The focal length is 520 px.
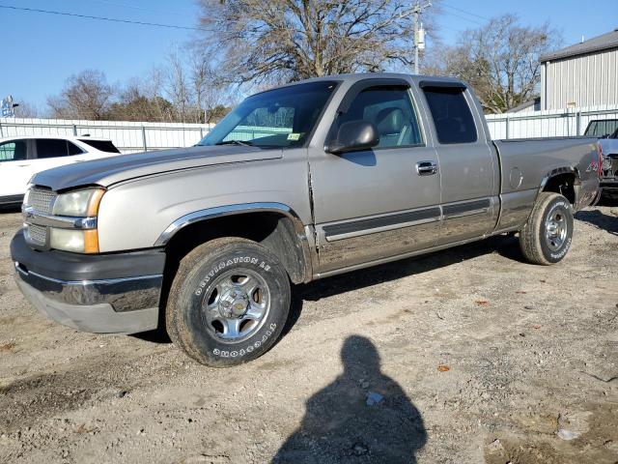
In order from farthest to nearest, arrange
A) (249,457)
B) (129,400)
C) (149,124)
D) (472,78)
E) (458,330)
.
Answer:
(472,78) → (149,124) → (458,330) → (129,400) → (249,457)

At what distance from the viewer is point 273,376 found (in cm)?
334

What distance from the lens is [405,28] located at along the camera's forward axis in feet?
99.0

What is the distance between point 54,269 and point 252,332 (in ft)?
4.21

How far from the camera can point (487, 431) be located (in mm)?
2658

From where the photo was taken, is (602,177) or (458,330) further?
(602,177)

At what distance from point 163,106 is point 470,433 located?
38692 millimetres

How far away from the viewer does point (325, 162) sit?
12.3 feet

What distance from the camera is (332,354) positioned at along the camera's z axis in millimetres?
3643

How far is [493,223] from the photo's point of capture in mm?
5098

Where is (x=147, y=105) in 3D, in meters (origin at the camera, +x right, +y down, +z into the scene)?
(-12.06, -9.39, 38.97)

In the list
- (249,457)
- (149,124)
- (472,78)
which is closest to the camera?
(249,457)

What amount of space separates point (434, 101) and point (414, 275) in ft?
6.14

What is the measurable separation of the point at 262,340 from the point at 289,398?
0.59m

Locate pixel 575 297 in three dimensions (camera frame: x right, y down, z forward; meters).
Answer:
(2.44, 0.60, 4.78)

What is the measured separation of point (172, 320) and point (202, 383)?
44cm

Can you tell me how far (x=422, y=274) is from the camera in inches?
224

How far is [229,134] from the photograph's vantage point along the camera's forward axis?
4.45 metres

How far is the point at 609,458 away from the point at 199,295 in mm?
2325

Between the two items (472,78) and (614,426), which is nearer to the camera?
(614,426)

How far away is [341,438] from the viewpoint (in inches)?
104

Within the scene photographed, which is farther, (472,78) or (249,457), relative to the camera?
(472,78)

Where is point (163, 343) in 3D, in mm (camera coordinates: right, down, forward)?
(-1095, 841, 3939)
